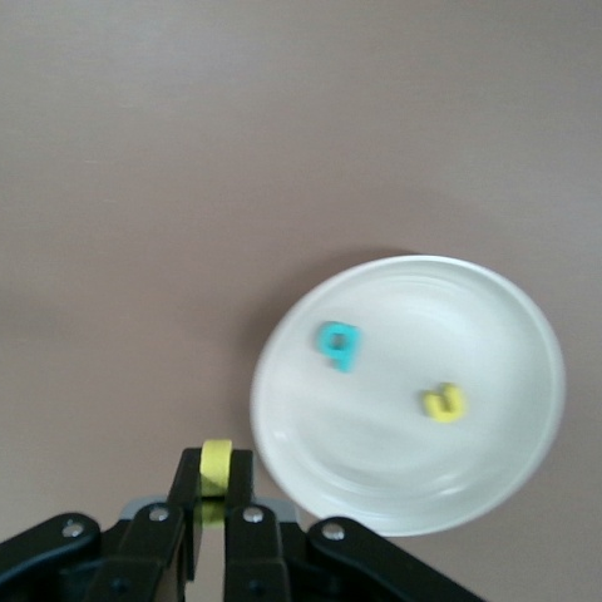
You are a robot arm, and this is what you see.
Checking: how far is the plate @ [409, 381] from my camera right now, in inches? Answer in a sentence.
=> Relative to the camera, the plate @ [409, 381] sits at a depth of 13.0 inches.
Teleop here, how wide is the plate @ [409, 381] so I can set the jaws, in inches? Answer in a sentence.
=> The width across the plate @ [409, 381] works out to 7.9 inches.
